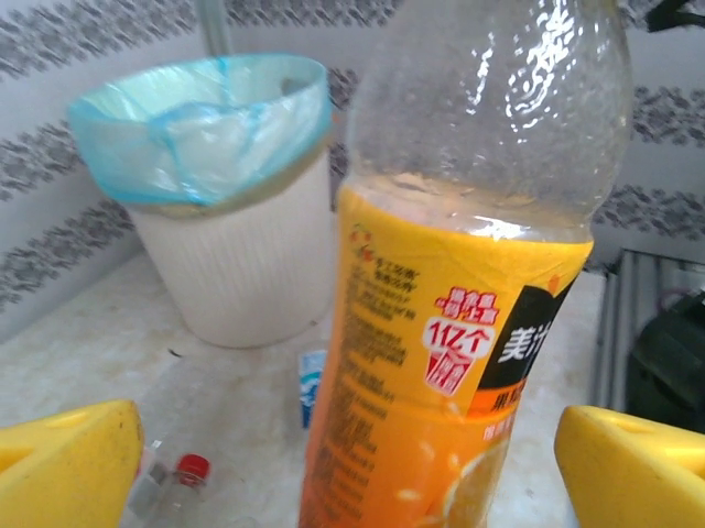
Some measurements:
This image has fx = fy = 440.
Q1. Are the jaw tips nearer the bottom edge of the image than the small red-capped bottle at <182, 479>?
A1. No.

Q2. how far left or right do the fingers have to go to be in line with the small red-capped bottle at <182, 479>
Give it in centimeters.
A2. 14.9cm to the left.

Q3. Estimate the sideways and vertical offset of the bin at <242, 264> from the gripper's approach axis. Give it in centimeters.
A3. 11.2cm to the left, 12.8cm down.

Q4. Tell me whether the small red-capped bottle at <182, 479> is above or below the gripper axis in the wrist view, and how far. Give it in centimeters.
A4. 27.0cm down.

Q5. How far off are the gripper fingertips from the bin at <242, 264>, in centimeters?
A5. 38.5cm.

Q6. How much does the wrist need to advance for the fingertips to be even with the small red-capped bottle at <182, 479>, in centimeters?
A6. 19.4cm.

